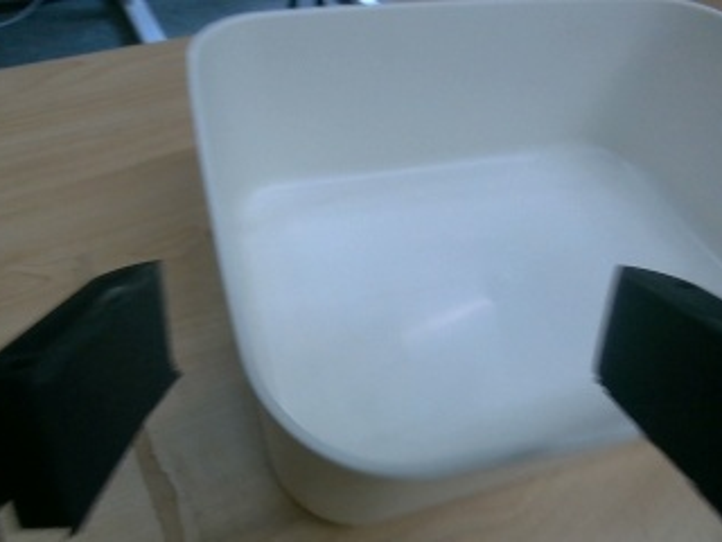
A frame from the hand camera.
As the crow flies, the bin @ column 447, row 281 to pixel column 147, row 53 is 28.0 cm.
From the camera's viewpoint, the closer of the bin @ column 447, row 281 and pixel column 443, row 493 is pixel column 443, row 493.
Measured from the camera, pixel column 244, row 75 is 23.3 cm away.
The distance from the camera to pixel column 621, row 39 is 28.8 cm.
